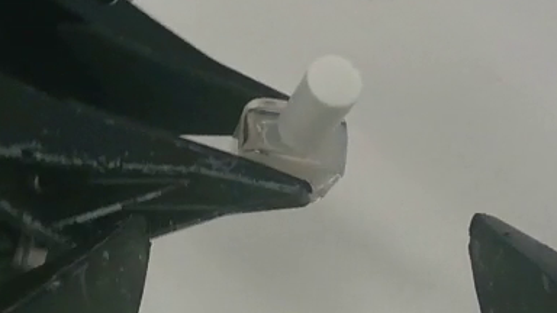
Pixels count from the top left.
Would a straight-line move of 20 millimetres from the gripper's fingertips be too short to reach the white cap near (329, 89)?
yes
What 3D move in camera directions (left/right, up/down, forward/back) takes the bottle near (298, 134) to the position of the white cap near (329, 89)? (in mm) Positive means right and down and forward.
[9, -11, -17]
